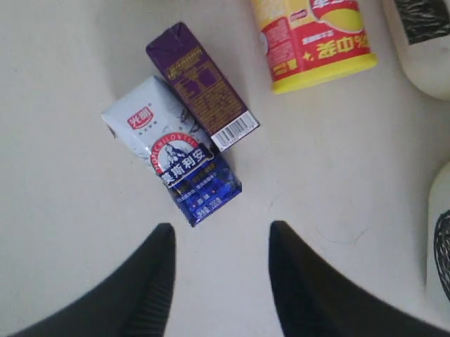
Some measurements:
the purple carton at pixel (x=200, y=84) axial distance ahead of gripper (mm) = 125
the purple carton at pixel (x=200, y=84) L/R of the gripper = left
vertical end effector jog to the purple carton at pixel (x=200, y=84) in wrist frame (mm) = up: 36
